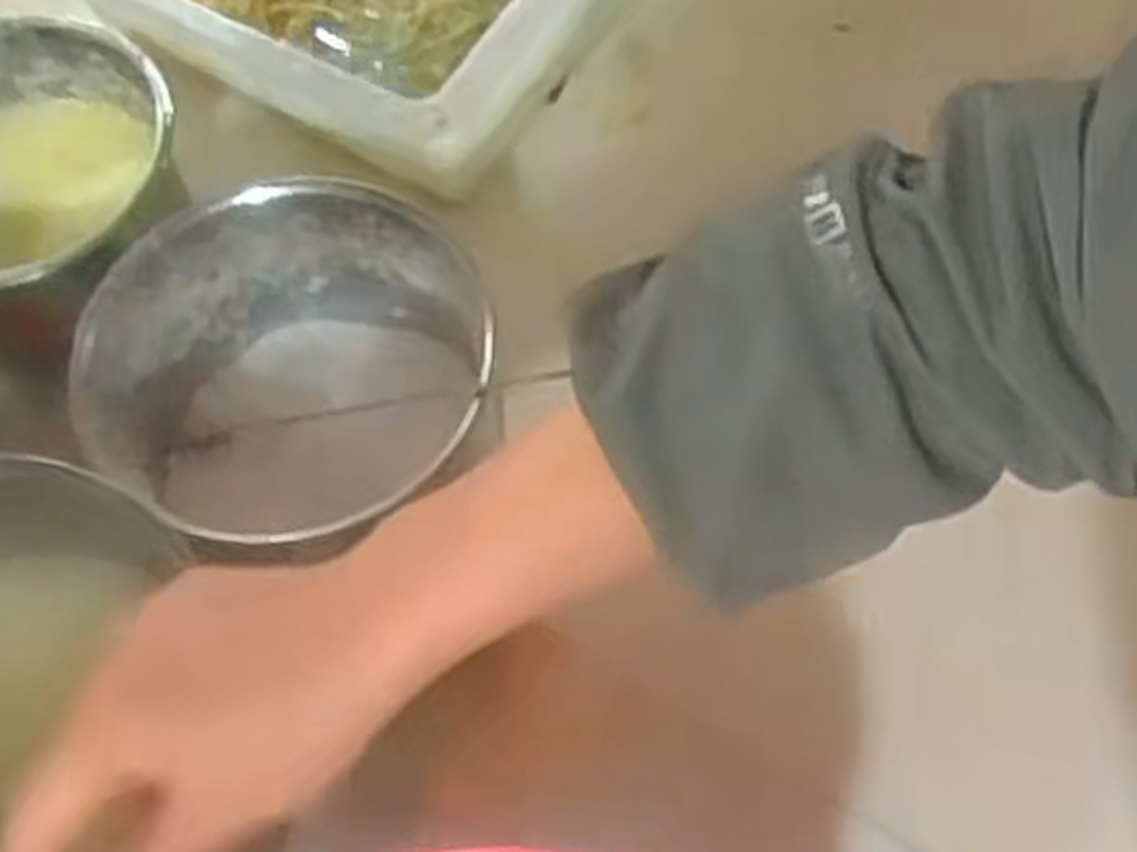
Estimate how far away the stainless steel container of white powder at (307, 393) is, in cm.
61.5
